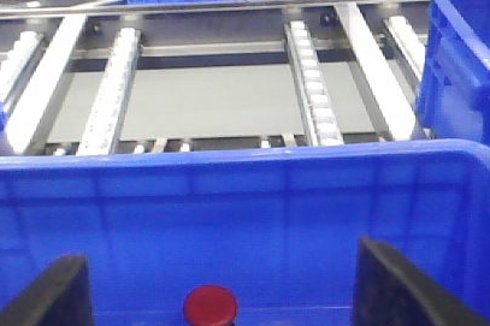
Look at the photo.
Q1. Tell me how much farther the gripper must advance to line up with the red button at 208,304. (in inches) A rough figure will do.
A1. 10

